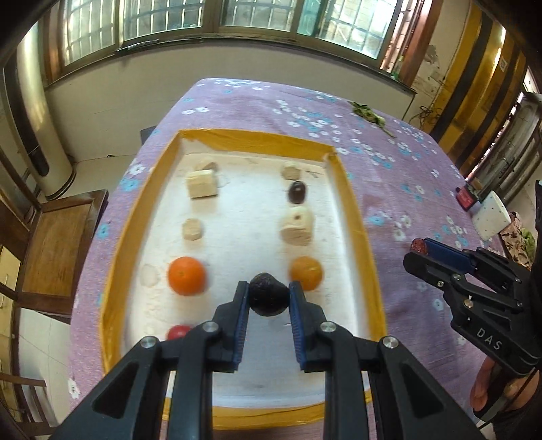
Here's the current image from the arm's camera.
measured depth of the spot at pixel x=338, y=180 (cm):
26
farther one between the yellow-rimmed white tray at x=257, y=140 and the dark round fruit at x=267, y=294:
yellow-rimmed white tray
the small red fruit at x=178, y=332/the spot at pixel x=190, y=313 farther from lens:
spot at pixel x=190, y=313
